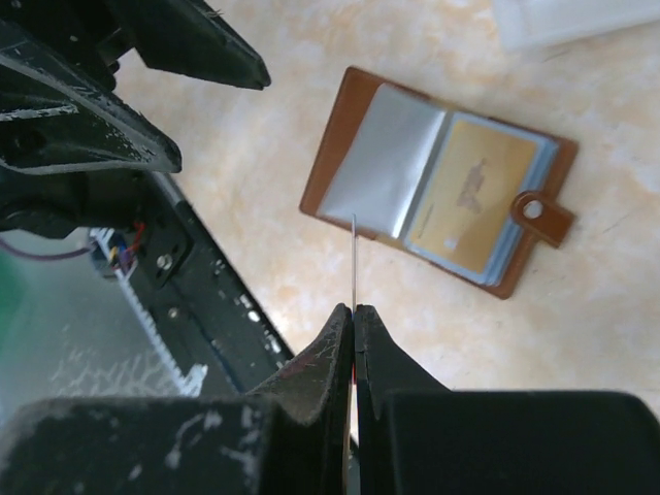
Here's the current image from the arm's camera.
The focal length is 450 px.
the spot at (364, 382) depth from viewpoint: 8.4 cm
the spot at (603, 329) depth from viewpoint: 24.2 cm
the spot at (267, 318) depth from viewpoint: 39.2 cm
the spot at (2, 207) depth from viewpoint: 36.1 cm
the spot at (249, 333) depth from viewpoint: 40.1 cm
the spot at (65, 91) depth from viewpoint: 14.5 cm
